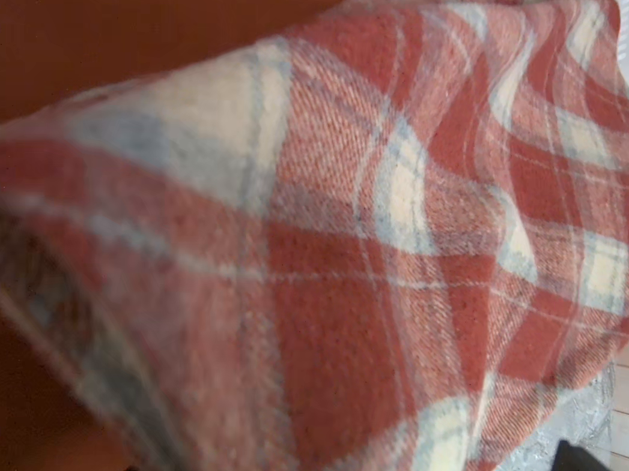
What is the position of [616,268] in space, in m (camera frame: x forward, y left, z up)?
(0.214, -0.175, -0.018)

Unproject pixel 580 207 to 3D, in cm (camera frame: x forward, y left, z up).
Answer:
(21.2, -15.1, 1.5)

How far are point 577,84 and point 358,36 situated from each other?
0.653ft

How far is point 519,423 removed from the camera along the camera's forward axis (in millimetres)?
167

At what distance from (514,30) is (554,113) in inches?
2.21

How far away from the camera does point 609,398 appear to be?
54.9 centimetres

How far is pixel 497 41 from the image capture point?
0.616ft

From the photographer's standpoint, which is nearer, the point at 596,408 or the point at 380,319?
the point at 380,319

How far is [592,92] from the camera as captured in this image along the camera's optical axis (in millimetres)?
251

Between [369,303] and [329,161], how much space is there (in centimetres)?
3.9

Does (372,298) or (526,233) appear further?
(526,233)

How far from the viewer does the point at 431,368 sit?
0.111m

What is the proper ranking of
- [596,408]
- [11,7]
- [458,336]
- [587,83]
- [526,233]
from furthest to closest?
[596,408] > [587,83] > [526,233] > [458,336] > [11,7]

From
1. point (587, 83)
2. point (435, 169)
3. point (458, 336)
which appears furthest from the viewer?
point (587, 83)

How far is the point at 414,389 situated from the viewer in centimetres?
10.4

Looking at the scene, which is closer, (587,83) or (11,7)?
(11,7)

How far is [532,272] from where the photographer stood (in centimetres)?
18.4

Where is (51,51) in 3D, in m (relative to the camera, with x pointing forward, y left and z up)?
(0.104, 0.061, 0.041)

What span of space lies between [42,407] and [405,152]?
121 millimetres

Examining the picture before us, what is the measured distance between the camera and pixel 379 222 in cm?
12.2

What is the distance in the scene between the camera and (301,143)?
110 millimetres

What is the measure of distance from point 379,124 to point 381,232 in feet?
0.112

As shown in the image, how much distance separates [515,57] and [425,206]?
0.121m
